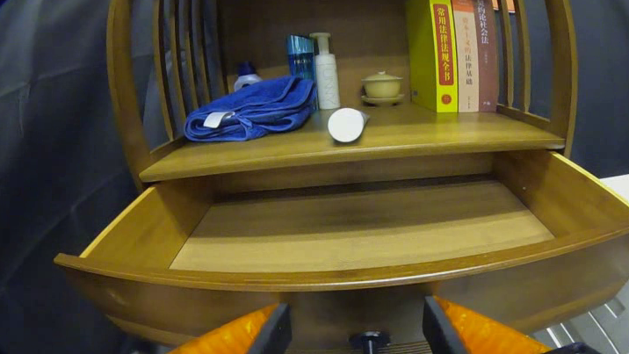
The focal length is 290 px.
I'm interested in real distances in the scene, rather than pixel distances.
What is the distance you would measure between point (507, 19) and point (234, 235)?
0.553 meters

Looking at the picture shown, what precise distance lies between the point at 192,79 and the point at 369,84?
0.324m

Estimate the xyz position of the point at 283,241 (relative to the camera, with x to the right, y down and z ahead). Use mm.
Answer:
(-40, 90, 346)

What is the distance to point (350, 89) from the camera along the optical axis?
58.5cm

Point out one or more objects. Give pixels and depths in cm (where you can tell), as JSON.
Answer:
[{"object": "countertop", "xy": [365, 140], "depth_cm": 30.4}, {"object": "wooden cabinet drawer", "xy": [360, 277]}, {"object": "wooden worktop", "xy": [452, 134], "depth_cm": 29.3}, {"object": "folded blue towel", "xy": [250, 111], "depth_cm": 37.5}, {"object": "small lidded ceramic cup", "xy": [382, 86], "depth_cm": 49.6}, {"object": "upright white pump bottle", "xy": [326, 73], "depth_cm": 53.1}]

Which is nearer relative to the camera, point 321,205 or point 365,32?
point 321,205

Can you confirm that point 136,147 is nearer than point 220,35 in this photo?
Yes

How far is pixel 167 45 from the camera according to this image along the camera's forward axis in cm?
38.8

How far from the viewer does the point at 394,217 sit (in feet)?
1.171

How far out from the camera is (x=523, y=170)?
32.1 cm

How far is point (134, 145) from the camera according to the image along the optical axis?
317 mm

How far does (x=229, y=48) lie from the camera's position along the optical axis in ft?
1.852

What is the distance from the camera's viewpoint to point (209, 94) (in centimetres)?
52.1

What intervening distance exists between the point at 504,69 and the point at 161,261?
22.88 inches

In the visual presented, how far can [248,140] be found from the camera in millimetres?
376

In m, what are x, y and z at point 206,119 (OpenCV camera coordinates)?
(-0.153, -0.094, 0.379)

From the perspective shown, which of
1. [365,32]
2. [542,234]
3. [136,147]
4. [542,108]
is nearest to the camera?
[542,234]

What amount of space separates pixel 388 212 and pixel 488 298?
25.1 centimetres
